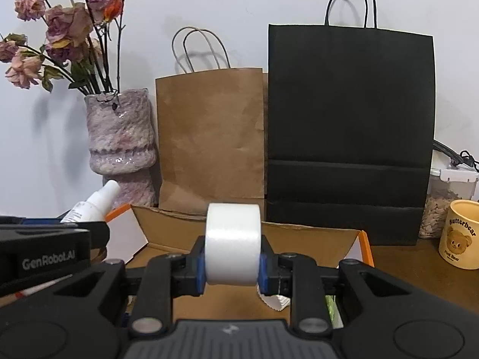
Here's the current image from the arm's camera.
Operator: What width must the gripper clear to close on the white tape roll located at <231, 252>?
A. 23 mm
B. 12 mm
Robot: A. 23 mm
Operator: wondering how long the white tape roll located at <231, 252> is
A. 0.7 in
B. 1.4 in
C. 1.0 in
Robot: B. 1.4 in
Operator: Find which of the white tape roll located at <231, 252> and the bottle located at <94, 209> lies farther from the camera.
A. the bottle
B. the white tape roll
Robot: A. the bottle
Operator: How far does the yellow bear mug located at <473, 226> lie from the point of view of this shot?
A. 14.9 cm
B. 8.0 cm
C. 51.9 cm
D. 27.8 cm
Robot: D. 27.8 cm
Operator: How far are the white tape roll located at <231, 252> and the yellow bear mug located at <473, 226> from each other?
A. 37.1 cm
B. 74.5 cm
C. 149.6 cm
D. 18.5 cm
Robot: A. 37.1 cm
